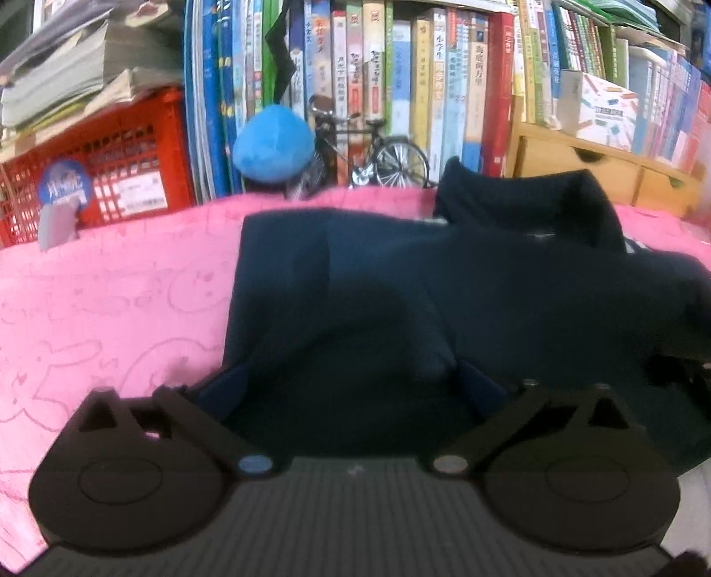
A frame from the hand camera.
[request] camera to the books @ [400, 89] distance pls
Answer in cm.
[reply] Its depth is about 33 cm.
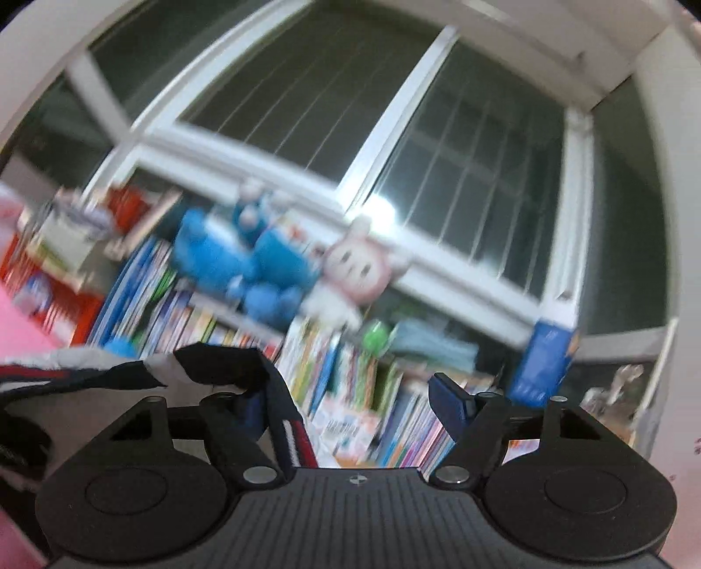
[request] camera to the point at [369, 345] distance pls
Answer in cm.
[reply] Its depth is about 69 cm.
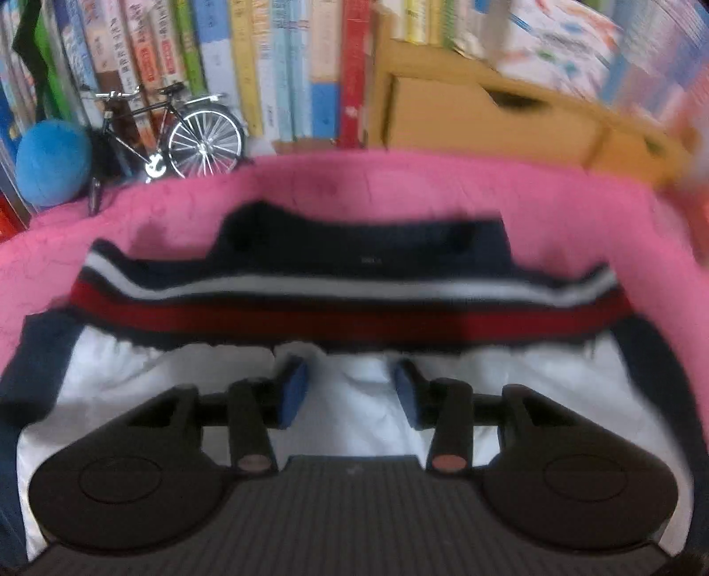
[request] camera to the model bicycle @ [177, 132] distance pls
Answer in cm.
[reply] Its depth is about 21 cm.
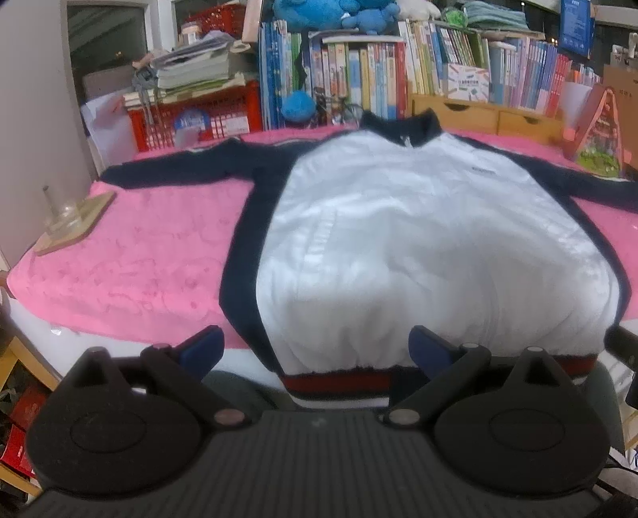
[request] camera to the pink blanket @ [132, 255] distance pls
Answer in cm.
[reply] Its depth is about 29 cm.
